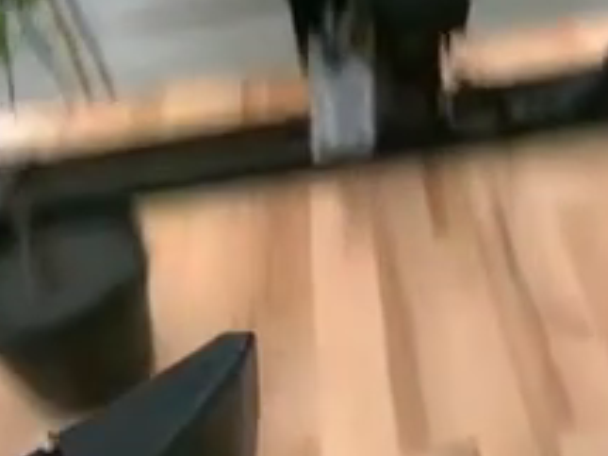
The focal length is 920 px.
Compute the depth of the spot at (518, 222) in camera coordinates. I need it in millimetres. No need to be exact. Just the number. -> 670
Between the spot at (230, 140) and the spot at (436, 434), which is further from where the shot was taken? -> spot at (230, 140)
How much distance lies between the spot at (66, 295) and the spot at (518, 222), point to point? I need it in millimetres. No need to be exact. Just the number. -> 322
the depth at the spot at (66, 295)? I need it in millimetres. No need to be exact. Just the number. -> 562
